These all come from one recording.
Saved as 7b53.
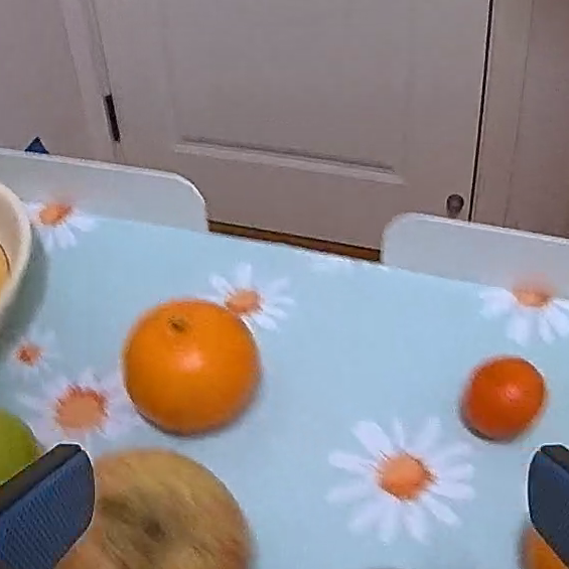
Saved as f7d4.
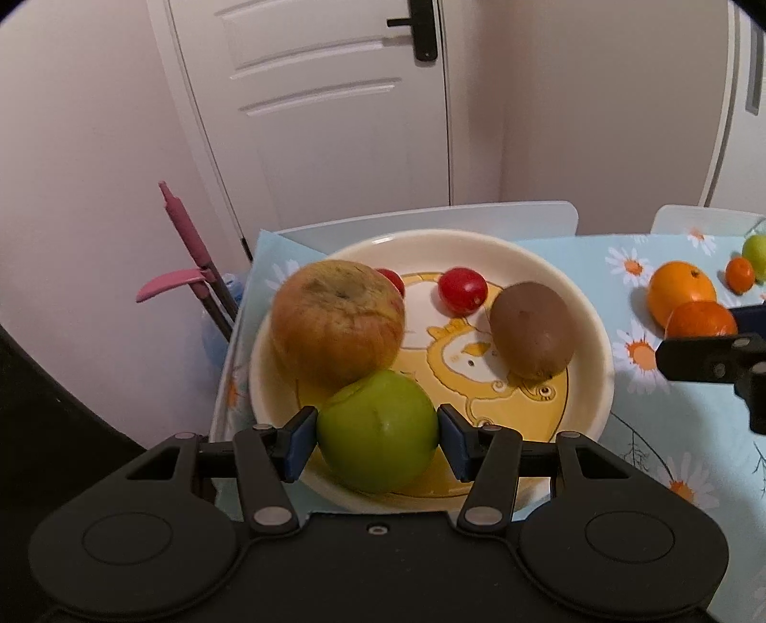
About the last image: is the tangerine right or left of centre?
Right
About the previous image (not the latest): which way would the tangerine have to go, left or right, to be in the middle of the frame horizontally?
Right
